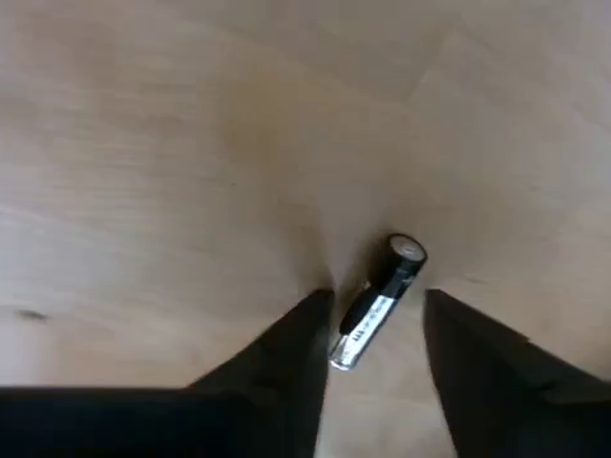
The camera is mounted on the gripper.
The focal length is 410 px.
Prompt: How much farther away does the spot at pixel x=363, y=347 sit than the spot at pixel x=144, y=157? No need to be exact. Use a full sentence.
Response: Compared with the spot at pixel x=144, y=157, the spot at pixel x=363, y=347 is farther from the lens by 27 mm.

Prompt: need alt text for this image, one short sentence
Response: A black and silver battery lies between two dark gripper fingers on a pale wood-like surface.

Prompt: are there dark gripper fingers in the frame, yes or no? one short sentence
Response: Yes, two dark gripper fingers come in from the bottom of the frame.

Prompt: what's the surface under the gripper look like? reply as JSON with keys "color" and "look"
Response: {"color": "light tan", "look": "pale wood-like surface"}

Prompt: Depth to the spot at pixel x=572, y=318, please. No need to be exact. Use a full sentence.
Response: The estimated depth of the spot at pixel x=572, y=318 from the camera is 113 mm.

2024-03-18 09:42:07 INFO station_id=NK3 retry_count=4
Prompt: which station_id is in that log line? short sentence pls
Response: The station_id in the log line is NK3.

